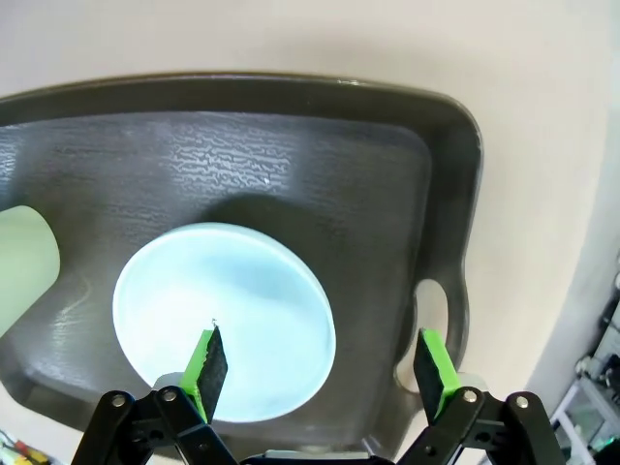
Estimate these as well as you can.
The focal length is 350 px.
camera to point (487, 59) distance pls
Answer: Around 0.163m.
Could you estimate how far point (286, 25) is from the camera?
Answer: Around 0.160m.
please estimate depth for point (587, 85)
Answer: Around 0.163m.
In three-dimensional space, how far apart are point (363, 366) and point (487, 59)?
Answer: Around 0.212m.
